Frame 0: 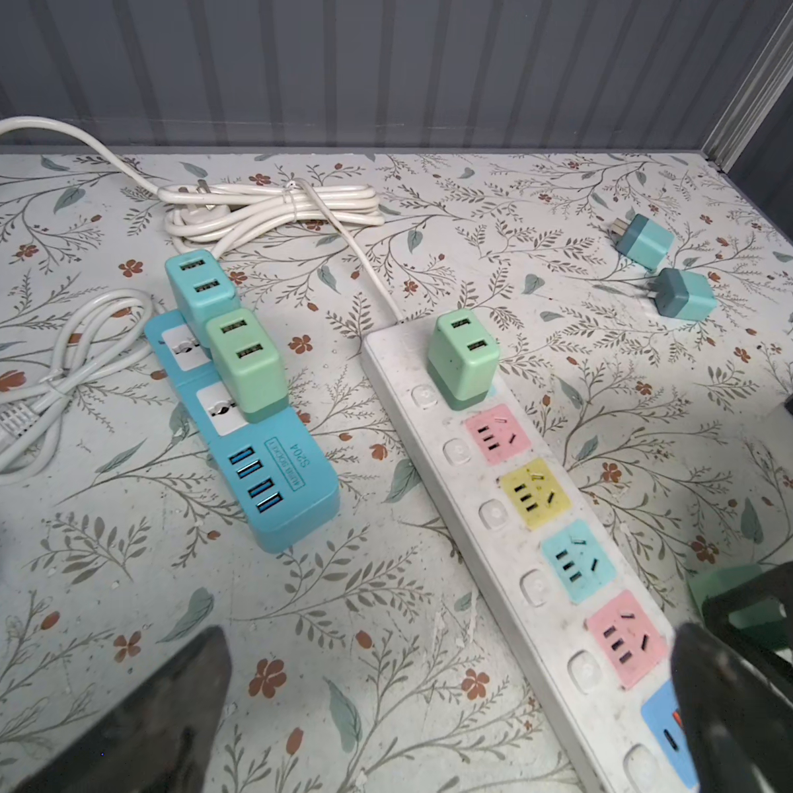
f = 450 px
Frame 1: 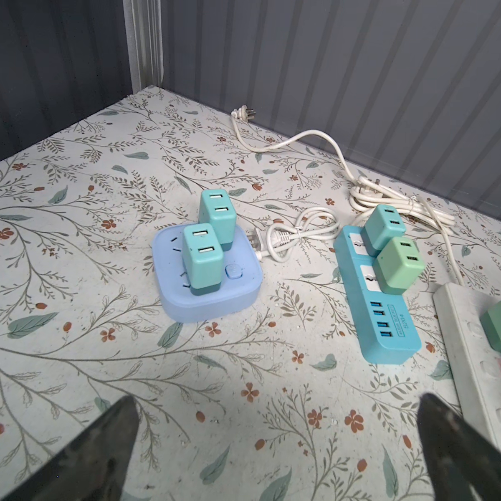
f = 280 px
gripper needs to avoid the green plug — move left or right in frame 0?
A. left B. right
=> B.
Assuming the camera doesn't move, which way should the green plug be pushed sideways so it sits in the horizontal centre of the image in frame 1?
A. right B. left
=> B.
